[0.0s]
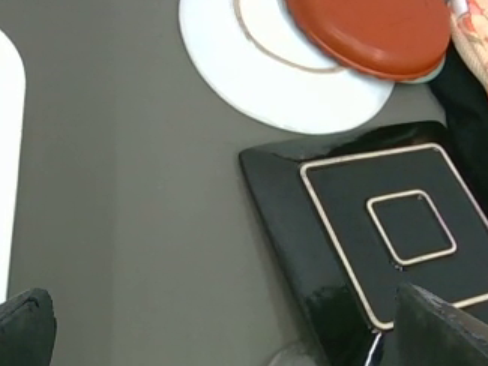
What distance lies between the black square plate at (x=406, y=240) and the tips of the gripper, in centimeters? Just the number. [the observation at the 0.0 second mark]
32.7
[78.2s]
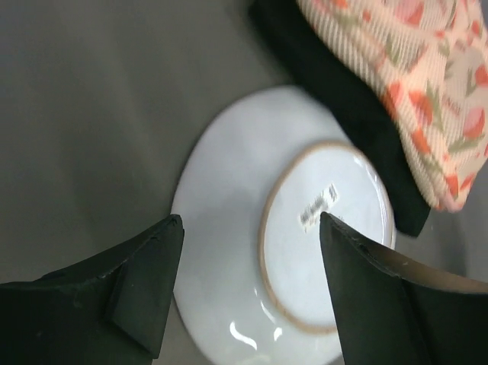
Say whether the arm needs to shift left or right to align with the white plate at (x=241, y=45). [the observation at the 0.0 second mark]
right
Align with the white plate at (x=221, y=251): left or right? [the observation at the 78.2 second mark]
left
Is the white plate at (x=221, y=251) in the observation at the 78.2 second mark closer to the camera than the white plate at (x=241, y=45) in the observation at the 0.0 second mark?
yes
